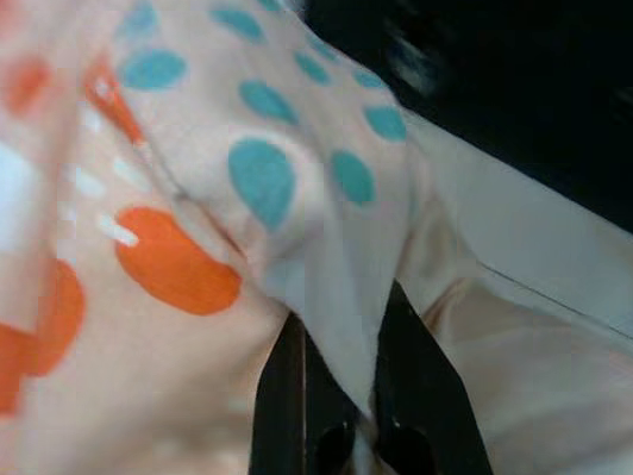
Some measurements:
The 3D distance between point (232, 108) and point (201, 395) comes to 5.1 cm.
Going straight from point (352, 89) to point (226, 362) covers 6.2 cm.
The distance separating point (105, 400) and point (154, 77) is roughly 5.6 cm.
The range from the camera to point (154, 77) is 7.6 cm.
